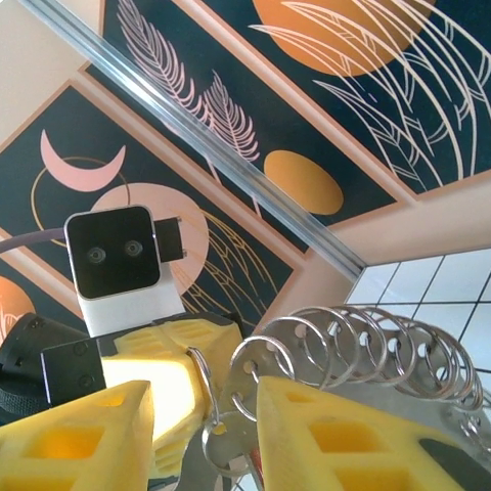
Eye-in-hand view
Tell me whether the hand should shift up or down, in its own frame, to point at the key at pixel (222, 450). Down
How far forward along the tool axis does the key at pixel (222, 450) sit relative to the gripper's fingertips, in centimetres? 0.9 cm
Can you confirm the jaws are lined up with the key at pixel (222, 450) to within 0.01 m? No
